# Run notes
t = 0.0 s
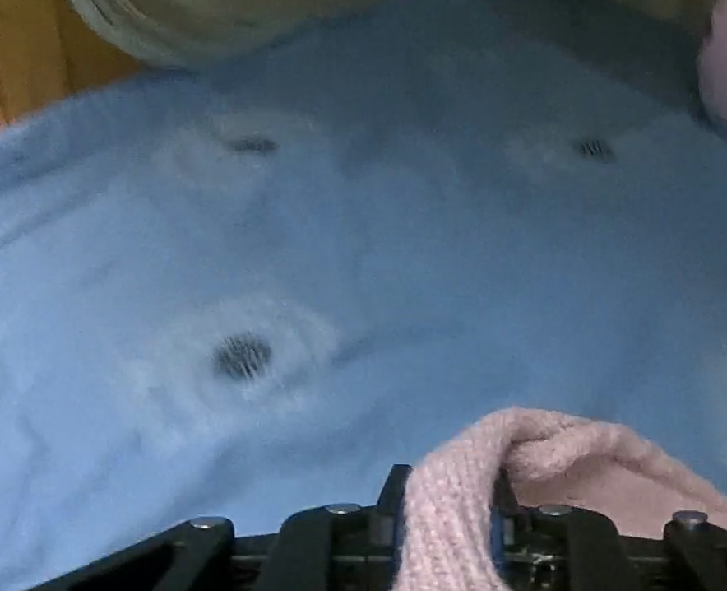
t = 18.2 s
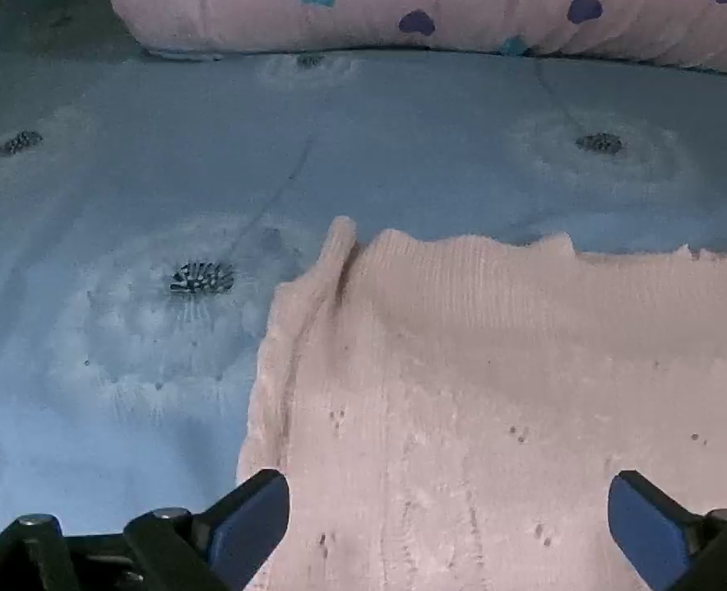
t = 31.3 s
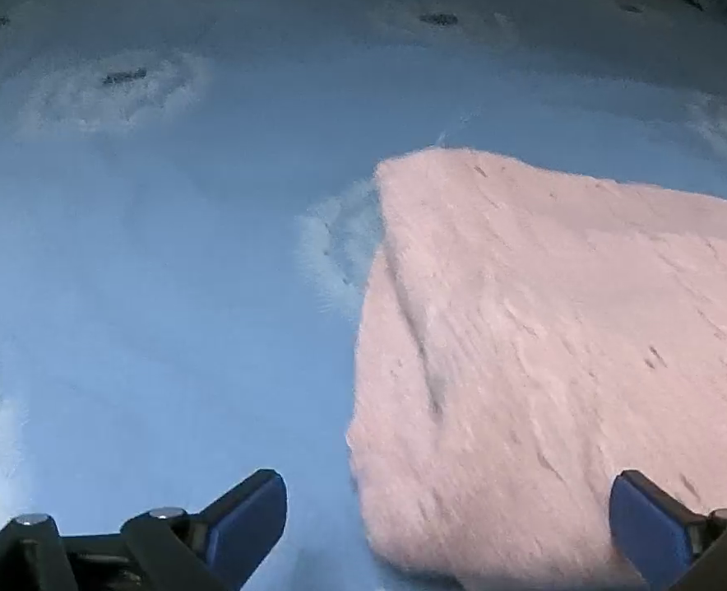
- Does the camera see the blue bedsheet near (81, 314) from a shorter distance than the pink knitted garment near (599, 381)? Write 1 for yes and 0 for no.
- 0
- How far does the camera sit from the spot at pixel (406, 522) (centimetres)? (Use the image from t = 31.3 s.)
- Roughly 16.8 centimetres
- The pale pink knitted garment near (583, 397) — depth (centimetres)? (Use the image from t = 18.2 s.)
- Roughly 26.4 centimetres
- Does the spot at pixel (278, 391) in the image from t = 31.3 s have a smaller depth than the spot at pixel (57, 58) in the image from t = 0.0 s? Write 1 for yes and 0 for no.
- 1
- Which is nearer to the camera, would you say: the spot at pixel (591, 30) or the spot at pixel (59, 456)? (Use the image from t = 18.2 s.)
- The spot at pixel (59, 456)
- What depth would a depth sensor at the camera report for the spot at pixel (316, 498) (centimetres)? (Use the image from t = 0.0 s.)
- Roughly 29.6 centimetres
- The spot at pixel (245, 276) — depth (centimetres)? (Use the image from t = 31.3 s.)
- Roughly 31.9 centimetres
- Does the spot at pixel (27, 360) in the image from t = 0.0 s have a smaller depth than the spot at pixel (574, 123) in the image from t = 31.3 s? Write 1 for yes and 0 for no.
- 1
